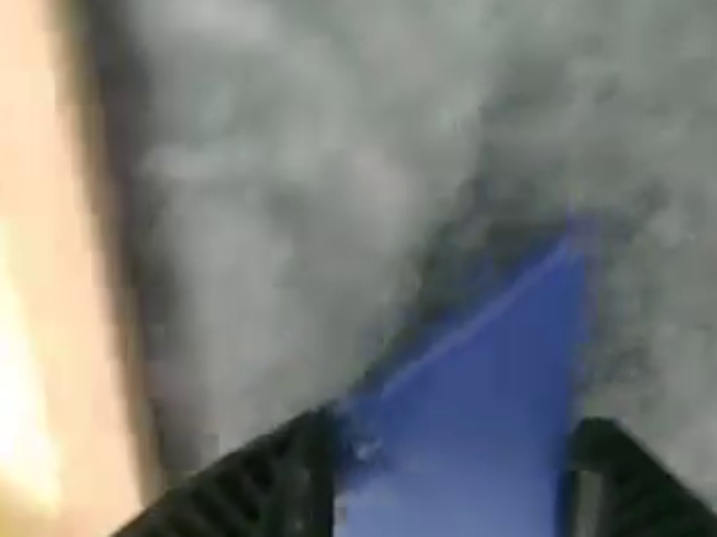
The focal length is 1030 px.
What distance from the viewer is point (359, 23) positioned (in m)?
0.109

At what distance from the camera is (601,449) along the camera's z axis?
0.381ft

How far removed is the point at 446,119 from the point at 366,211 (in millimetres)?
14

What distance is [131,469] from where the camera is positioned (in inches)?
4.83

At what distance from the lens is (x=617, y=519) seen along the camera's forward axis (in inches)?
4.21

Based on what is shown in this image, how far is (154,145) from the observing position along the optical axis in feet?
0.379

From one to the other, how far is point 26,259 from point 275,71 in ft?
0.109

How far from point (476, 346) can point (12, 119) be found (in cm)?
5.3

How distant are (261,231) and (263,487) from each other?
0.029m

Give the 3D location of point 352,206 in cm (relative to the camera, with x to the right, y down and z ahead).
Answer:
(-0.1, -0.7, 11.7)

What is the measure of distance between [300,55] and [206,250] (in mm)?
26

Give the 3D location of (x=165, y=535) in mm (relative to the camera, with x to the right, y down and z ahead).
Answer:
(-19, 26, 102)

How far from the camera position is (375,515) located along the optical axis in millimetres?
124

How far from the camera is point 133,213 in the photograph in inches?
4.69

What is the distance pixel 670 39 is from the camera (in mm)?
108

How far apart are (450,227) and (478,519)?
34 millimetres

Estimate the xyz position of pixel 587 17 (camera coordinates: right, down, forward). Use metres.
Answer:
(0.024, -0.026, 0.107)

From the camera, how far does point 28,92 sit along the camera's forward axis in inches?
4.09
